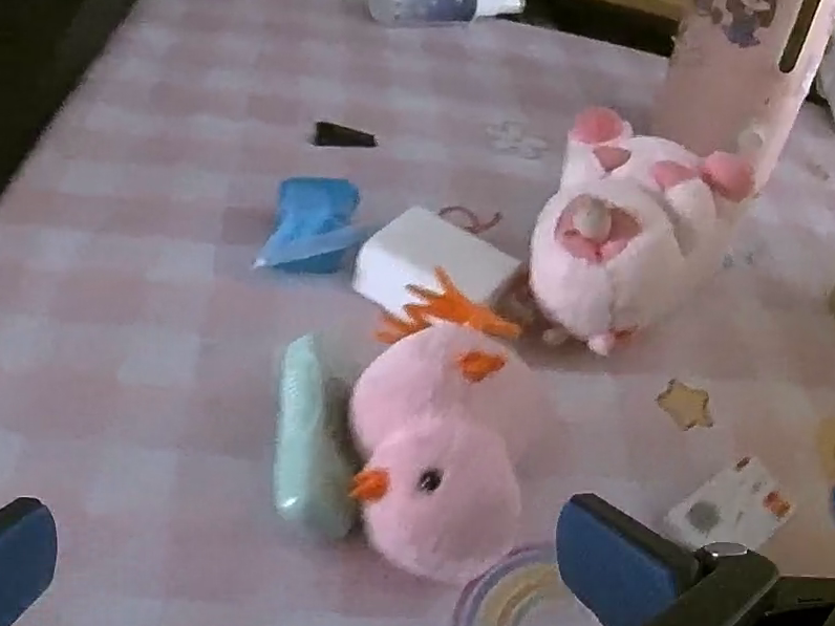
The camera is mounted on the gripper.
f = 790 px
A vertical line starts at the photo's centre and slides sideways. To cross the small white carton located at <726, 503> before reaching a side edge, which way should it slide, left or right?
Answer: right
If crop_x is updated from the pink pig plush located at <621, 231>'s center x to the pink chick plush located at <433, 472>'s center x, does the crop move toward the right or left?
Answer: left
